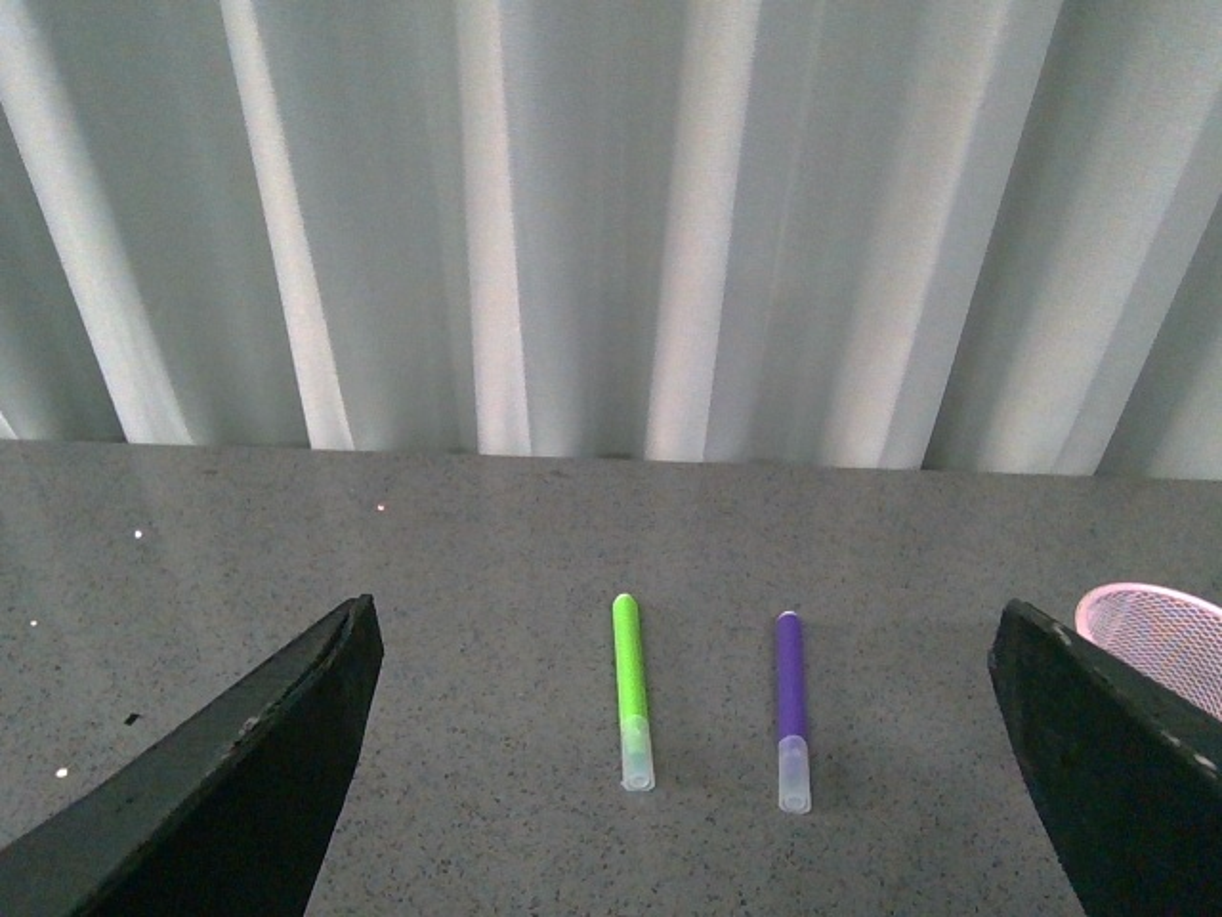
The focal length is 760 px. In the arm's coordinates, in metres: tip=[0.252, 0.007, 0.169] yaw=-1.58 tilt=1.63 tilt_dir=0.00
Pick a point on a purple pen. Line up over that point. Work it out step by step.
Purple pen: at (791, 711)
Spot straight below the gripper: below the picture
Offset right in the picture ≈ 0.099 m
Offset up in the picture ≈ 0.238 m
Picture right, in the arm's axes = (cos(yaw), sin(yaw)) = (cos(-1.58), sin(-1.58)) = (-0.009, -1.000)
Picture up, in the arm's axes = (-sin(yaw), cos(yaw)) = (1.000, -0.009)
Move = offset right × picture right + offset up × picture up = 0.099 × (-0.009, -1.000) + 0.238 × (1.000, -0.009) = (0.237, -0.101) m
Target = tip + move = (0.252, 0.007) + (0.237, -0.101) = (0.489, -0.094) m
Length of the move = √(0.237² + (-0.101)²) = 0.258 m
Lined up to begin with (within 0.02 m)? 0.258 ≥ 0.02, so no
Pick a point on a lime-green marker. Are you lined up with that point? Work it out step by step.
Lime-green marker: at (631, 688)
Spot straight below the gripper: below the picture
Offset right in the picture ≈ 0.009 m
Offset up in the picture ≈ 0.249 m
Picture right, in the arm's axes = (cos(yaw), sin(yaw)) = (cos(-1.58), sin(-1.58)) = (-0.009, -1.000)
Picture up, in the arm's axes = (-sin(yaw), cos(yaw)) = (1.000, -0.009)
Move = offset right × picture right + offset up × picture up = 0.009 × (-0.009, -1.000) + 0.249 × (1.000, -0.009) = (0.249, -0.011) m
Target = tip + move = (0.252, 0.007) + (0.249, -0.011) = (0.501, -0.004) m
Length of the move = √(0.249² + (-0.011)²) = 0.249 m
Lined up (within 0.02 m)? 0.249 ≥ 0.02, so no
